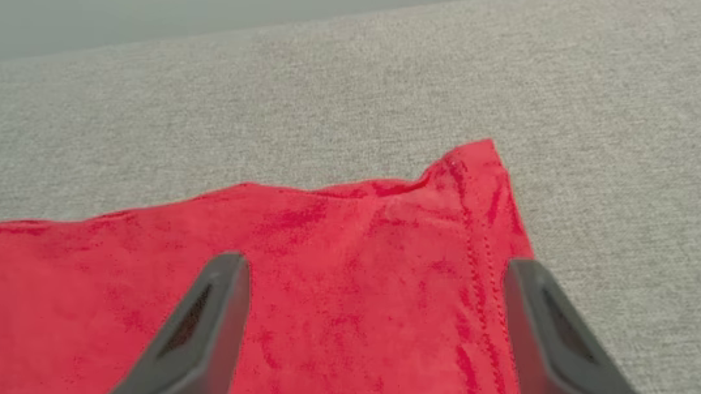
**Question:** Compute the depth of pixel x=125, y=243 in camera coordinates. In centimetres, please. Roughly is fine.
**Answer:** approx. 20 centimetres

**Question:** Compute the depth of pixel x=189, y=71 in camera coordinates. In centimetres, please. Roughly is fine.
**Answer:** approx. 30 centimetres

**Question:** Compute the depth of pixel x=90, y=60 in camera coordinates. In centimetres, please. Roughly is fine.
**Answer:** approx. 33 centimetres

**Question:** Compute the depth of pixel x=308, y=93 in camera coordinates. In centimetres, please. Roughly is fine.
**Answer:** approx. 26 centimetres

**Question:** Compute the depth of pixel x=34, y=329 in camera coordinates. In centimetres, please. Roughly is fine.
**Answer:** approx. 18 centimetres

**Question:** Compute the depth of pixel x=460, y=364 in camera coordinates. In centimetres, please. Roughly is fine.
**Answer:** approx. 15 centimetres

